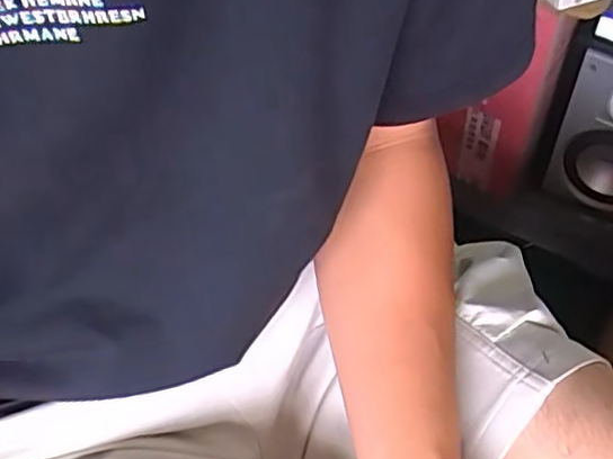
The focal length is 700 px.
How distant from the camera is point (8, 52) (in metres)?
0.28

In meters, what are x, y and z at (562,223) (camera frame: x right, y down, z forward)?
(0.347, -0.010, 0.914)

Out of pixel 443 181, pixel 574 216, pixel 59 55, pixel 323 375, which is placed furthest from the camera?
pixel 574 216

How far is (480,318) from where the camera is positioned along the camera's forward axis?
413 mm

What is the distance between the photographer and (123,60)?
11.47 inches

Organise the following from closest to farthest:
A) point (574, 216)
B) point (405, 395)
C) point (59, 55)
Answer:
point (59, 55) < point (405, 395) < point (574, 216)

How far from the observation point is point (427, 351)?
36.5 cm

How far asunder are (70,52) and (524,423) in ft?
0.90

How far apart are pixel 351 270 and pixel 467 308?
0.08m

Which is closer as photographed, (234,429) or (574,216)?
(234,429)

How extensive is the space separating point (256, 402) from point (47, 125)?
225 mm

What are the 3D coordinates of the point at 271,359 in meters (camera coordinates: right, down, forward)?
(-0.022, 0.084, 0.449)

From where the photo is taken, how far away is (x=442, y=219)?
1.354 ft

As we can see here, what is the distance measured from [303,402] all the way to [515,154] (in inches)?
19.44

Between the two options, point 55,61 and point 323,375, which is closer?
point 55,61

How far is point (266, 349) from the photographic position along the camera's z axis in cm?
44.6

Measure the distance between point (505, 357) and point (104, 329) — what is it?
0.22 meters

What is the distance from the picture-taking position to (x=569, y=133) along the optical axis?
0.83 meters

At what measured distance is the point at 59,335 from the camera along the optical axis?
0.38 metres

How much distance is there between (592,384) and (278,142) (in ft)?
0.71

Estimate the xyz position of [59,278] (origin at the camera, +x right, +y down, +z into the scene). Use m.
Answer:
(-0.116, 0.026, 0.365)

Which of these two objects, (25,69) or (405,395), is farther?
(405,395)

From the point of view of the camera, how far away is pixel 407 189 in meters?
0.41
